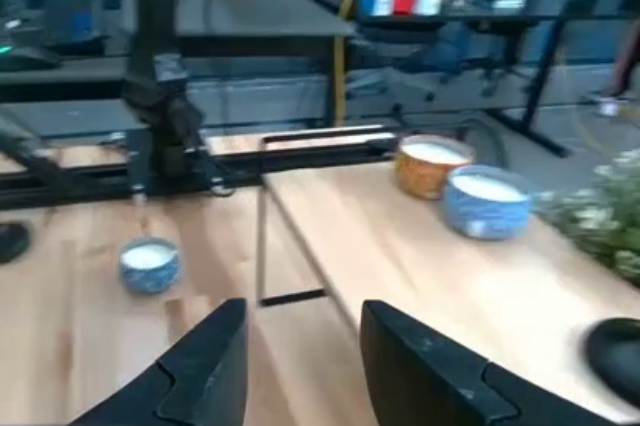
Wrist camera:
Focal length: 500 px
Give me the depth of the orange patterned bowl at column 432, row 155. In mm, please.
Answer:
The camera is separated from the orange patterned bowl at column 432, row 155 by 409 mm.
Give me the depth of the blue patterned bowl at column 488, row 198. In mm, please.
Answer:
The camera is separated from the blue patterned bowl at column 488, row 198 by 350 mm.
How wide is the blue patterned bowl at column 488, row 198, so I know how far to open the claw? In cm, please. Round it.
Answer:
To fit around the blue patterned bowl at column 488, row 198, the fingers should spread 6 cm.
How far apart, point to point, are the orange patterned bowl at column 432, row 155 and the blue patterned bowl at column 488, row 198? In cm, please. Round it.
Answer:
Straight-line distance, the orange patterned bowl at column 432, row 155 to the blue patterned bowl at column 488, row 198: 7 cm.
